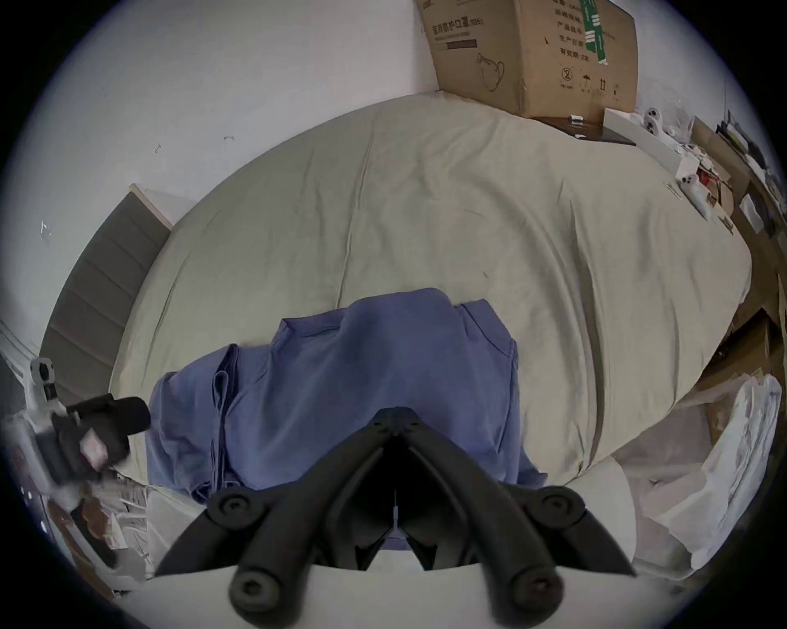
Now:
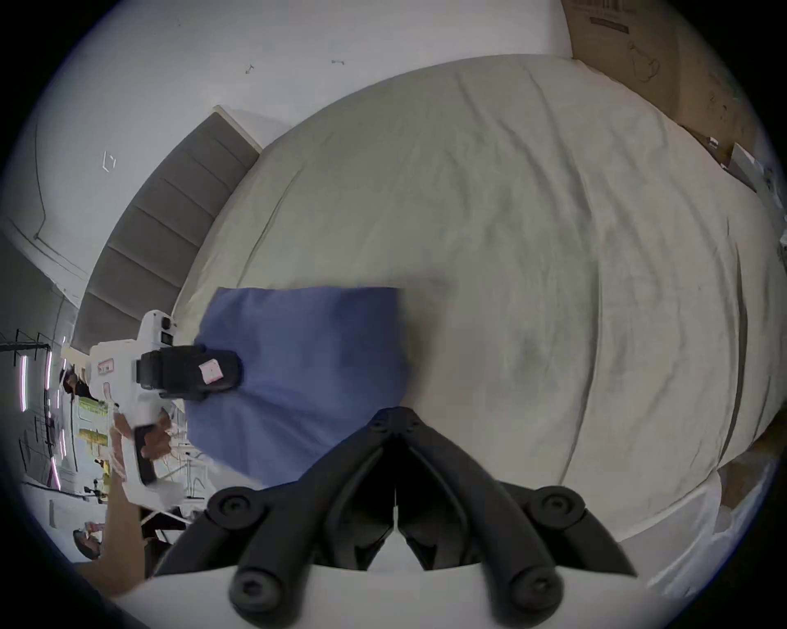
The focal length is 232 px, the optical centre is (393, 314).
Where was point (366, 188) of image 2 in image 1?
[219, 269]
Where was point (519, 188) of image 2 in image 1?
[304, 245]
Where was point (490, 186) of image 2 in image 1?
[286, 250]
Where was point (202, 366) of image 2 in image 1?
moved
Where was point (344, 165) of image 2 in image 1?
[213, 247]
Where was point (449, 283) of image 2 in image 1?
[247, 336]
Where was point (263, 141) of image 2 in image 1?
[173, 218]
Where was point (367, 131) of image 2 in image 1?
[234, 211]
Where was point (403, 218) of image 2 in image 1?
[232, 292]
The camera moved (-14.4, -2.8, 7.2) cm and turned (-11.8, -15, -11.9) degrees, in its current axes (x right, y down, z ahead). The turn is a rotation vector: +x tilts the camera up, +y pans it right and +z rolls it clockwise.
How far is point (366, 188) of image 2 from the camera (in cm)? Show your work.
Same point in image 1: (219, 269)
Lens distortion: too large to triangulate
Depth by eye ≈ 28.8 cm
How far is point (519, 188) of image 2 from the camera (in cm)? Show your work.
Same point in image 1: (304, 245)
Lens distortion: too large to triangulate
Depth by eye ≈ 19.3 cm
